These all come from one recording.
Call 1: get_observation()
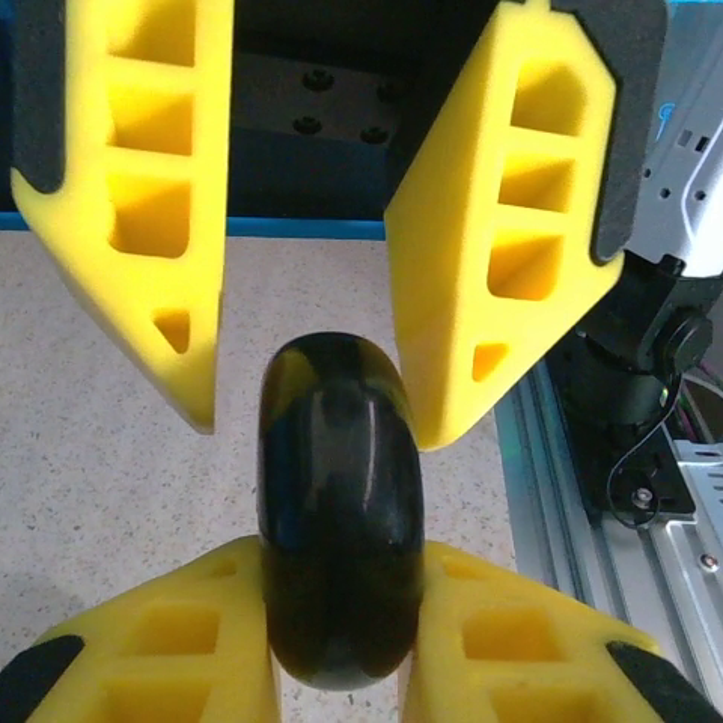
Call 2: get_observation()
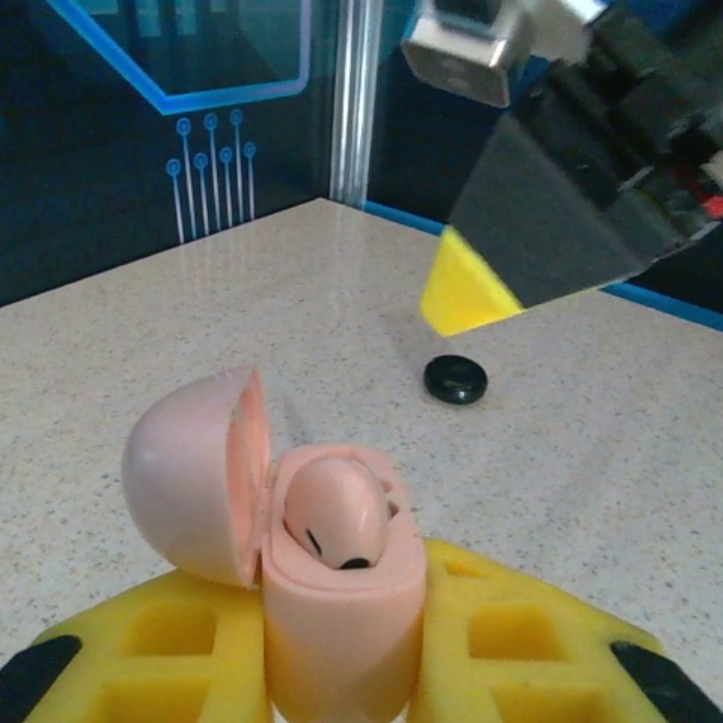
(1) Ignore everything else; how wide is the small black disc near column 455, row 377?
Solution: 4.7 cm
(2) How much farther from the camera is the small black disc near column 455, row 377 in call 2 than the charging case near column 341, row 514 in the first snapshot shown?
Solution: 37.9 cm
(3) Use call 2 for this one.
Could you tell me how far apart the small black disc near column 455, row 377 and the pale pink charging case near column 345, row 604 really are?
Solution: 38.9 cm
